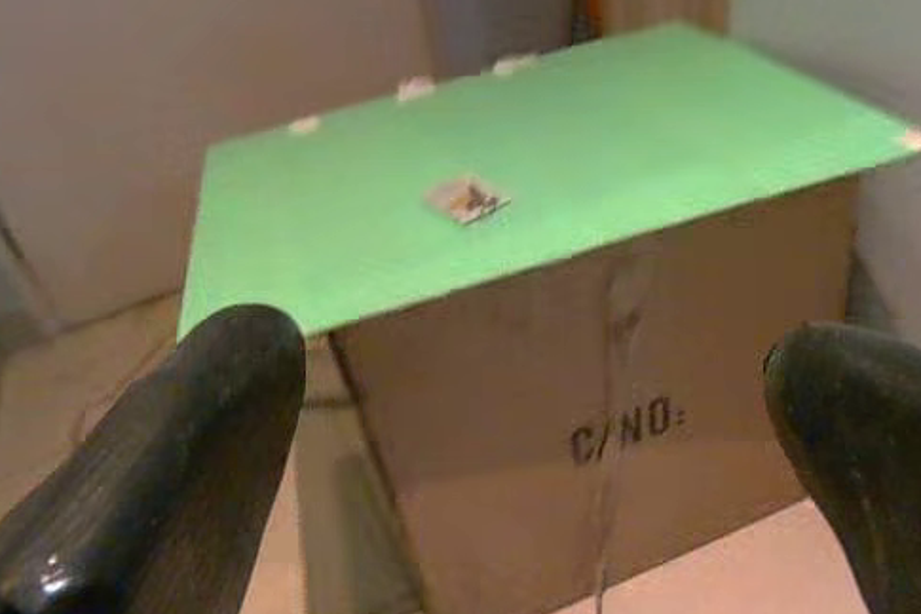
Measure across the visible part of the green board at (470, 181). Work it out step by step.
Real span ≈ 61.4 cm
Edge pixels: (188, 260), (825, 83)
Span in pixels = √((825 − 188)² + (260 − 83)²) = 661 px
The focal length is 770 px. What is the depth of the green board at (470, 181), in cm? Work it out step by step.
Distance from the camera = focal length × real span ÷ span in pixels = 770 × 61.4 ÷ 661 = 71.5 cm
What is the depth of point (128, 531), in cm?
6.0
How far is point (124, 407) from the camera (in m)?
0.07
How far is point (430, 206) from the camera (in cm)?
65.9
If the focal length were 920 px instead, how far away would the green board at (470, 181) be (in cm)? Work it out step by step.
Distance from the camera = focal length × real span ÷ span in pixels = 920 × 61.4 ÷ 661 = 85.5 cm
